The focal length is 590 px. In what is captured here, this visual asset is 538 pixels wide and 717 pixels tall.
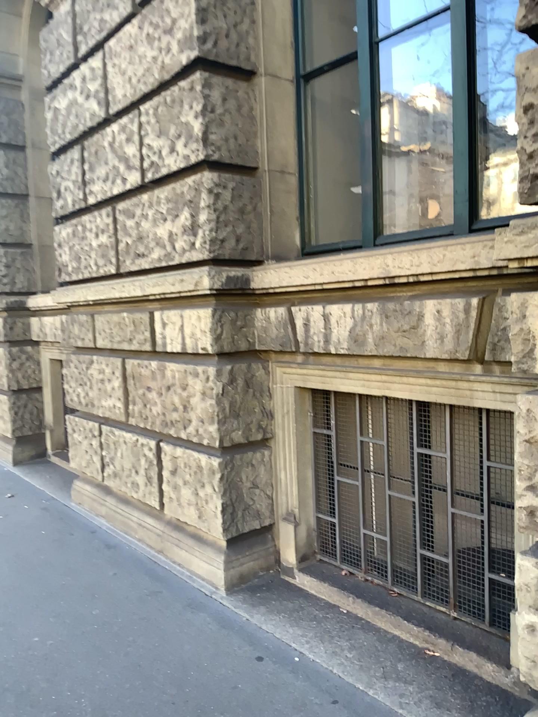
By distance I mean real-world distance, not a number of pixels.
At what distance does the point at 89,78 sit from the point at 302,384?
2.70 meters

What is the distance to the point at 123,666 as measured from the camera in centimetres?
263

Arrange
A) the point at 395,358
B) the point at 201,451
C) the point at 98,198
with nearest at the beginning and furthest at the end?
the point at 395,358 < the point at 201,451 < the point at 98,198

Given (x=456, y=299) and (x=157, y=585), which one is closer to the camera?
(x=456, y=299)

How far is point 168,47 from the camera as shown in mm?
3322

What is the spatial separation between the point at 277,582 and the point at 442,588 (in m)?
0.95

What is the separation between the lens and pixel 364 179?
304 cm

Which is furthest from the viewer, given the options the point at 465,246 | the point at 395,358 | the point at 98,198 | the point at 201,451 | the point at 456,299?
the point at 98,198

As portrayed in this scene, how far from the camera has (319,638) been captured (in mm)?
2742

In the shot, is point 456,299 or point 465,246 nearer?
point 465,246

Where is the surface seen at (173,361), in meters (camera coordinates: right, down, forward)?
(-0.56, 0.06, 3.51)

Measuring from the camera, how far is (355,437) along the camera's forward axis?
10.2 ft

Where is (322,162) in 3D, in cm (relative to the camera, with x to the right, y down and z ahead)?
(35, -120, 379)

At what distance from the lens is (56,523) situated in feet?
14.6

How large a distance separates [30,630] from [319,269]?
7.57 ft

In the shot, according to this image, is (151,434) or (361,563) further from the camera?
(151,434)

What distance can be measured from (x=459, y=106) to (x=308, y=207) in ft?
4.30

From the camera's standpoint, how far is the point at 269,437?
3.38 meters

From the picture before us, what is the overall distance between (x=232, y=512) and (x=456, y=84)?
2.42 m

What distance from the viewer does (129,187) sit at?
147 inches

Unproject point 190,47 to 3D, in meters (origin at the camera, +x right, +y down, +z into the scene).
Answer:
(-0.41, -1.62, 3.18)

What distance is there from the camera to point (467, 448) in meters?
2.56

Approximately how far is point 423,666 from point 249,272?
205cm
